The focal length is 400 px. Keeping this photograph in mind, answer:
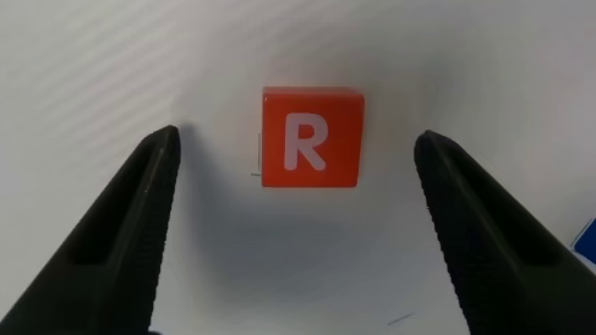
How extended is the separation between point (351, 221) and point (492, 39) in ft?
0.245

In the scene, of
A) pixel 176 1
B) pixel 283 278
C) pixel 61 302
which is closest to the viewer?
pixel 61 302

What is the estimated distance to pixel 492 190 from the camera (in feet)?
0.323

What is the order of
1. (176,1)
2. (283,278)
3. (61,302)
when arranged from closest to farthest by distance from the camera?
(61,302) < (176,1) < (283,278)

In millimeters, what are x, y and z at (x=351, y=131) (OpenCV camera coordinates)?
(15, -11, 117)

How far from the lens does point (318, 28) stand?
0.121m

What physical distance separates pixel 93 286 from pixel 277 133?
6.4cm

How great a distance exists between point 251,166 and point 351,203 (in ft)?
0.124

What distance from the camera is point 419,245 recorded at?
15.1 centimetres

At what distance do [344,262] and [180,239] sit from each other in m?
0.061

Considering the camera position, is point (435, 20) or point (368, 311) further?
point (368, 311)

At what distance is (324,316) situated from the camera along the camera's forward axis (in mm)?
158

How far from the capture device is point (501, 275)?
0.266 ft

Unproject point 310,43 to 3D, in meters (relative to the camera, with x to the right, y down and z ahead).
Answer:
(0.004, -0.038, 0.122)

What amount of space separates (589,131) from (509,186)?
31 millimetres

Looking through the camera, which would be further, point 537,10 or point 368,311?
point 368,311

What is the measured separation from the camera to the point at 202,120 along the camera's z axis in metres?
0.126

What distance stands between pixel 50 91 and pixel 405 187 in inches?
4.82

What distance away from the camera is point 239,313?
0.505 feet

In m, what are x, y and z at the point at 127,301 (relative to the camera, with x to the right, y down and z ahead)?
(-0.033, 0.026, 0.075)

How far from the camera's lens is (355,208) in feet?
0.470

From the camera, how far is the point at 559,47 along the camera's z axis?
13.0 cm

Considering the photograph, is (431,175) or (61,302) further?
(431,175)
